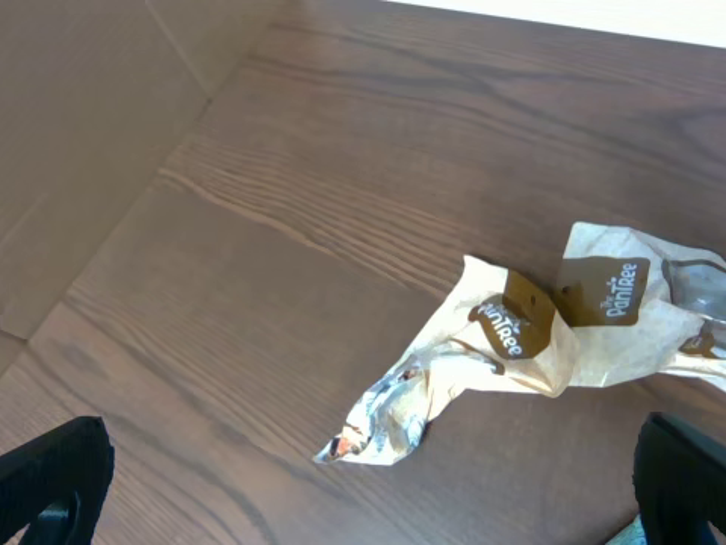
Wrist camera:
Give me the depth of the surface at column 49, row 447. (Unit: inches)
~3.1 inches
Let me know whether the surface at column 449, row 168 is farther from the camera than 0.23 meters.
Yes
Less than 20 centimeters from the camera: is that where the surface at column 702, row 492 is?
Yes
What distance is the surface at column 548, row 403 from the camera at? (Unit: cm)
~38.8 centimeters
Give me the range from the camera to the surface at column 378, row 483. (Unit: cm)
~39.4 centimeters
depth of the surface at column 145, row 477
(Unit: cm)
~44.6 centimeters
